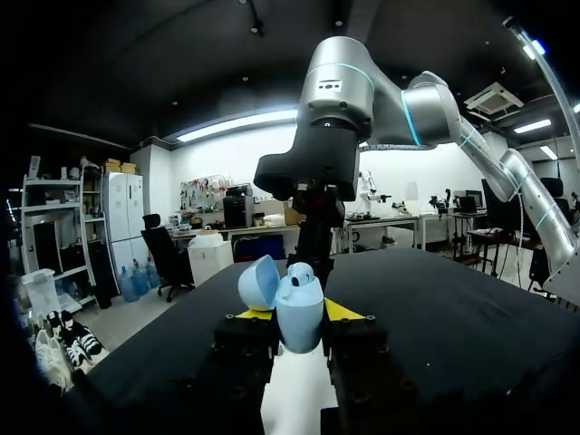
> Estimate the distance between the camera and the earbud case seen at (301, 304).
87 mm
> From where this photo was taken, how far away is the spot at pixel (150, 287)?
2117 mm
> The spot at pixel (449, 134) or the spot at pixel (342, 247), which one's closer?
the spot at pixel (449, 134)
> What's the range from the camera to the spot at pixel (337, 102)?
163 mm
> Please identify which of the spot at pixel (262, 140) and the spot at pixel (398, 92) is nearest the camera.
the spot at pixel (398, 92)
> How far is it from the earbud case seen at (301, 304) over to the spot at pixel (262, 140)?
3430 mm
